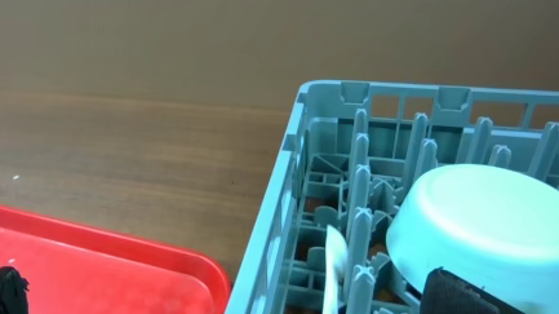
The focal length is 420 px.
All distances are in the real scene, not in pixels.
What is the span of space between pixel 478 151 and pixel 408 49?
20.9cm

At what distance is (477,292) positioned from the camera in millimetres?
86

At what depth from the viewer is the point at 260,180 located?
1.555ft

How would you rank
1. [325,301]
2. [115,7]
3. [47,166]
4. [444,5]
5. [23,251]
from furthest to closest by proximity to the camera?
[115,7]
[444,5]
[47,166]
[23,251]
[325,301]

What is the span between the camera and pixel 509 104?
437mm

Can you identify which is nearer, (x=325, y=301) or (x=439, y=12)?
(x=325, y=301)

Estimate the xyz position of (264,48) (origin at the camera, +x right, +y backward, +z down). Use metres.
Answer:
(-0.023, -0.598, -0.156)

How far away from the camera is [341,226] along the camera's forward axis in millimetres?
363

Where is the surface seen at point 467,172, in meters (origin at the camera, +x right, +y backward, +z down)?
(0.125, -0.301, 0.010)

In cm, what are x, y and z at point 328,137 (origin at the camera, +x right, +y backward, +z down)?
(5.2, -46.7, -2.2)

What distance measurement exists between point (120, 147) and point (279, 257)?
0.330 metres

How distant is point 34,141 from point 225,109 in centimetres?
27.8

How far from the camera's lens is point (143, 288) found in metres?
0.326

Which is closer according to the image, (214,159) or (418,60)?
(214,159)

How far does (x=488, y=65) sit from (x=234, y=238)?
0.400 metres

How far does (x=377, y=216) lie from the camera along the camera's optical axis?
0.364 meters

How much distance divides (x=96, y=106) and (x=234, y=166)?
29.7cm

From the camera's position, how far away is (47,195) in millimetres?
432

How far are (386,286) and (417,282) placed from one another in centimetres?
2.6

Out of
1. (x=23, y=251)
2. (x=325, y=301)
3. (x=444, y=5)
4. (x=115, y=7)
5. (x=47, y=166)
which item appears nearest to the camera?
(x=325, y=301)

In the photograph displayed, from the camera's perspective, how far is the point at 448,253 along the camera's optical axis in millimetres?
259

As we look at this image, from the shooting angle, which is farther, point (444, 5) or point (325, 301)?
point (444, 5)

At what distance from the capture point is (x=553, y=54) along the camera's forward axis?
0.546m
